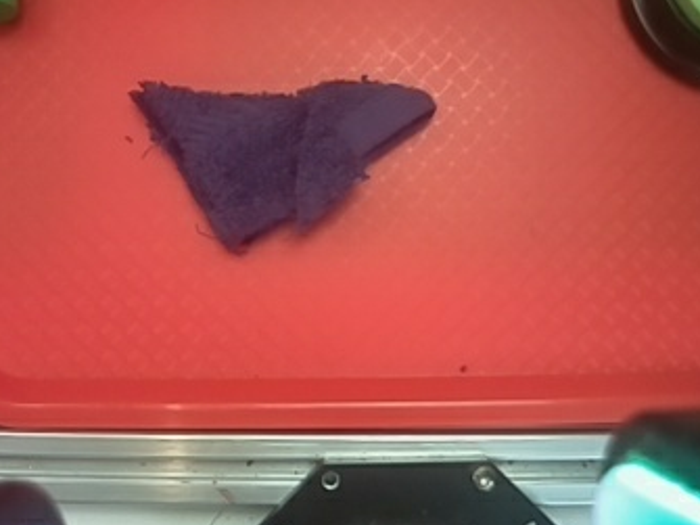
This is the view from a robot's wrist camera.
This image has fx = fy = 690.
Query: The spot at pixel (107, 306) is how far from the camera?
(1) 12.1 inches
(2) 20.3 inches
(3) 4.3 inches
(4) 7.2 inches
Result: (1)
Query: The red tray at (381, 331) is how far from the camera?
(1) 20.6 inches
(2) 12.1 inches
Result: (2)
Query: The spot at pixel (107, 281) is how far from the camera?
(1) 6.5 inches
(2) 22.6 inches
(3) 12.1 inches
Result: (3)
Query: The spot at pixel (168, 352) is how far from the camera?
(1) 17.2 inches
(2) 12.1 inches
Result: (2)
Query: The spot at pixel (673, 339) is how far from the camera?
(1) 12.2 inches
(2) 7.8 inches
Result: (1)
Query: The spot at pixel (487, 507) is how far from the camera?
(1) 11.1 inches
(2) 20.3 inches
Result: (1)
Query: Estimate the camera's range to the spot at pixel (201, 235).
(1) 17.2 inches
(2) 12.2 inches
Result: (2)
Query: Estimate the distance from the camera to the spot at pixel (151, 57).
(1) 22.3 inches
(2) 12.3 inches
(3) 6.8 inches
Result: (2)
